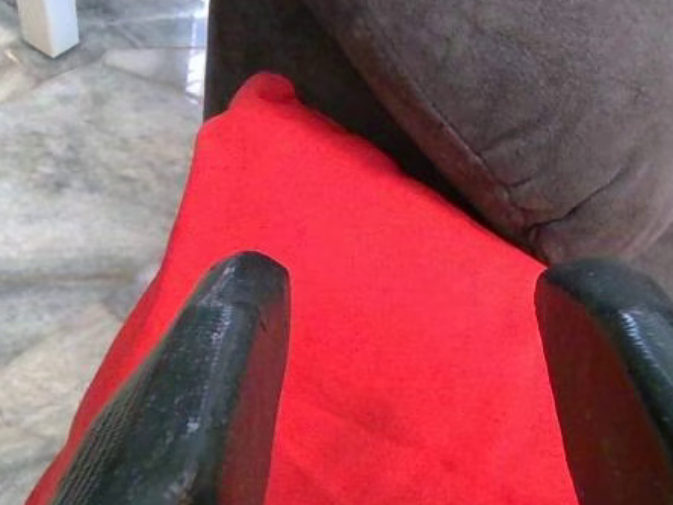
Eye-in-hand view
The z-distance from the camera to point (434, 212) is 25.1 centimeters.
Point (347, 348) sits 23.5 centimeters from the camera.
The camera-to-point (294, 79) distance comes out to 29.7 centimeters.
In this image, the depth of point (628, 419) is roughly 6.8 centimeters.
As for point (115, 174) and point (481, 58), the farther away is point (115, 174).
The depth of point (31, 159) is 74.6 centimeters.
